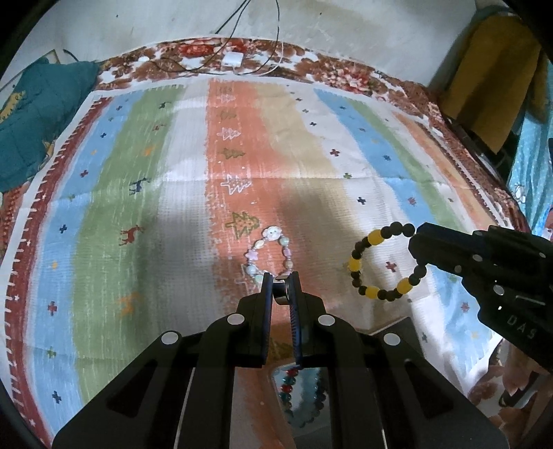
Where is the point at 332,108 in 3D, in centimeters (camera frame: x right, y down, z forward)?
(14.3, -32.9, 50.6)

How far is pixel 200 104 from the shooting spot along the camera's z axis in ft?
1.27

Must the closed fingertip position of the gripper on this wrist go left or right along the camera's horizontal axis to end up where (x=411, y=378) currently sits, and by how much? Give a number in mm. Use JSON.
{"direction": "right", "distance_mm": 43}

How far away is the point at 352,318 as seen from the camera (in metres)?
0.22

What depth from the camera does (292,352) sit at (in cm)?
18.7

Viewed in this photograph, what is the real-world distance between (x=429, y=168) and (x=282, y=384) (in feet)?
2.04

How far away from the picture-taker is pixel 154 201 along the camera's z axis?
0.24 metres

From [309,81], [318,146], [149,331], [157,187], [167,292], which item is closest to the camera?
[149,331]

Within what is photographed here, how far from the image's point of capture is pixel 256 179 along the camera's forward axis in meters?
0.30

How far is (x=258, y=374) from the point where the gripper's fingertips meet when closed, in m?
0.11

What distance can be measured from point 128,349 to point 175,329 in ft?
0.19

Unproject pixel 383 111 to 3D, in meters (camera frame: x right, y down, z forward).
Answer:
(0.376, -0.427, 0.626)

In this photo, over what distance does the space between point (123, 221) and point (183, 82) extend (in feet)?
1.52

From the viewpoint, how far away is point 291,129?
1.312 feet

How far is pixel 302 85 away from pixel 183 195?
0.54m

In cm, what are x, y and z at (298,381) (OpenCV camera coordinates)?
(1.7, 14.8, 16.6)

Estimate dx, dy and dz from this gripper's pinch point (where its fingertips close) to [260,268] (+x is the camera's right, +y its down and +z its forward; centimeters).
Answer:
(-2.2, 0.9, 9.8)

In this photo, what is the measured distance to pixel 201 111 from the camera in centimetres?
37.4

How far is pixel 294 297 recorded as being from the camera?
9.5 cm

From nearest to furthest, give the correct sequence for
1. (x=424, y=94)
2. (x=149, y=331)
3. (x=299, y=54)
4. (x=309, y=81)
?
(x=149, y=331) < (x=309, y=81) < (x=299, y=54) < (x=424, y=94)

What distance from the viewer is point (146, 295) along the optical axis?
0.18 meters

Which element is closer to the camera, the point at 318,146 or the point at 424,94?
the point at 318,146

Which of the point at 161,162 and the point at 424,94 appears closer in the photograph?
the point at 161,162

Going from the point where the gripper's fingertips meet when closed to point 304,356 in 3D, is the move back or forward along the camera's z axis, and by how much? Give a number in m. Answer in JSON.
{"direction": "back", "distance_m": 0.066}

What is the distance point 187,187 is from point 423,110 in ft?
3.73

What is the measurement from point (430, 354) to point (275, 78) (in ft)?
2.48

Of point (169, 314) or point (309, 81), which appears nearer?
point (169, 314)
